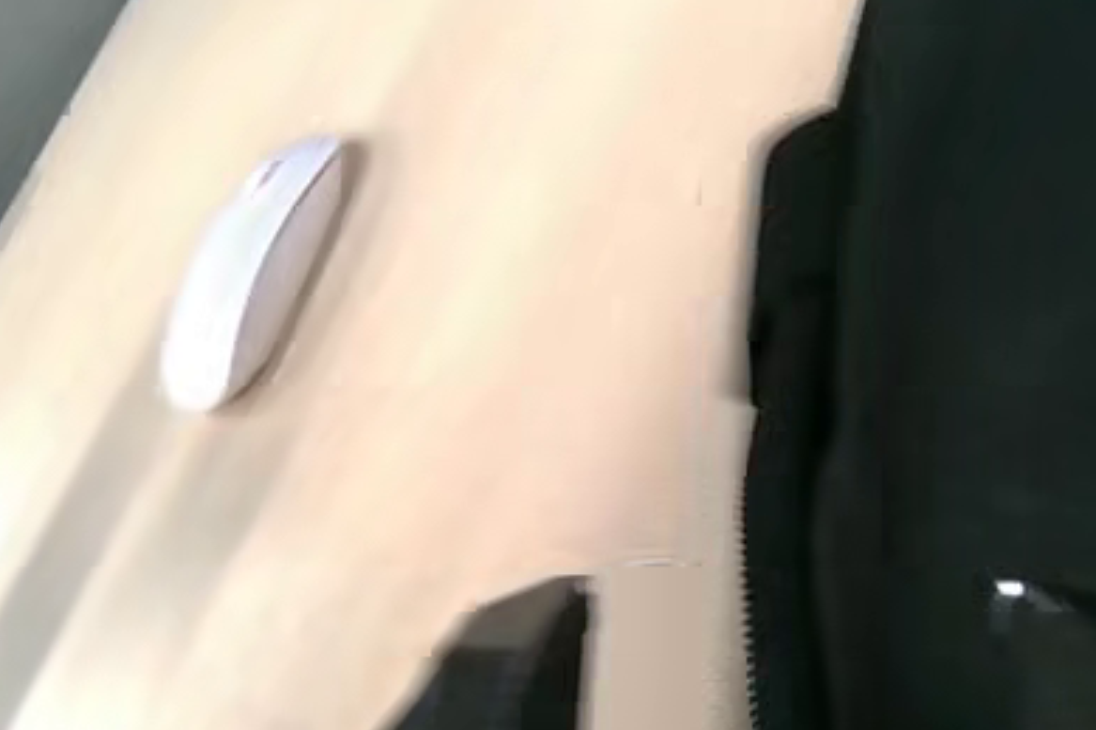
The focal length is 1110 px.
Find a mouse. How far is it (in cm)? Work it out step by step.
Pixel: (254, 274)
Endpoints: (185, 411), (313, 138)
Size in pixels = sqrt((313 - 185)^2 + (411 - 138)^2) = 302 px
Actual size ≈ 10.3 cm
Depth = focal length * actual size / size in pixels = 1110 * 10.3 / 302 = 37.9 cm
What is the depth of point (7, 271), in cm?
58.1
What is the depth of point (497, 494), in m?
0.25
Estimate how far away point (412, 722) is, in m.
0.07
